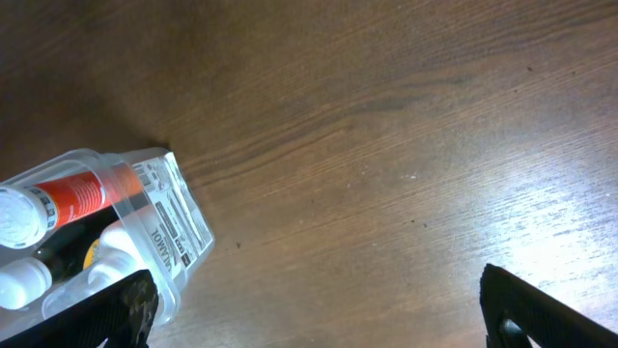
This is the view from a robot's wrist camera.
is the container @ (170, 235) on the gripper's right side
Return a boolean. False
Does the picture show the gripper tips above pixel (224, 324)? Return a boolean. True.
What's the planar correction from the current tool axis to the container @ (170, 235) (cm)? Shift 10.5 cm to the left and 7.2 cm down.
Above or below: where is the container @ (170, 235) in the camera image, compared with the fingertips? The container @ (170, 235) appears above the fingertips in the camera image.
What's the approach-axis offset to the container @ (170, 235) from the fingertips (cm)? Around 12.6 cm to go.
